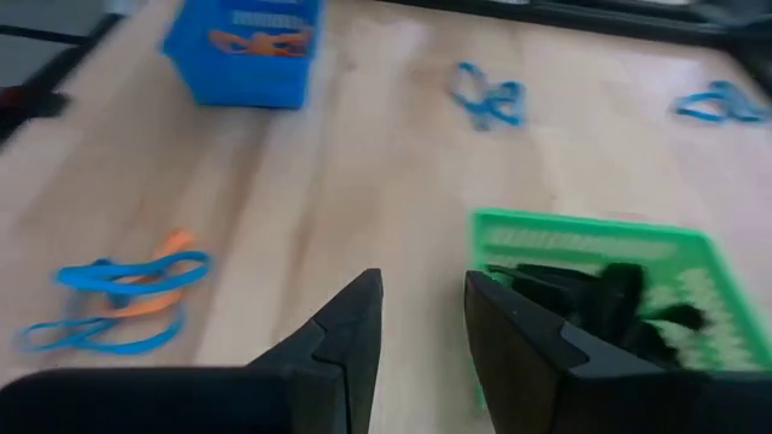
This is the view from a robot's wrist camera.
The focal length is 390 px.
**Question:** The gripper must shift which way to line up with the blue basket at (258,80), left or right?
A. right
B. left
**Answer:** B. left

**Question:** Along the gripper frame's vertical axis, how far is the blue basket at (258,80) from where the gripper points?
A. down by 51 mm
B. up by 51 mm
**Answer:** B. up by 51 mm

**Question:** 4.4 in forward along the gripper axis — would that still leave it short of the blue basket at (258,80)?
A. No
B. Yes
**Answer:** B. Yes

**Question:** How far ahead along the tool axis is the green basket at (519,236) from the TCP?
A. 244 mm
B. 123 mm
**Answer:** B. 123 mm

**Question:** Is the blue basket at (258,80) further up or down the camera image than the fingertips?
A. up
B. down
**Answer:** A. up

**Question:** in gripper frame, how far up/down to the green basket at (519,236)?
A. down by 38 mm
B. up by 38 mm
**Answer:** A. down by 38 mm

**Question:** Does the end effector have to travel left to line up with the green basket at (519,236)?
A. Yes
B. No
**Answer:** B. No

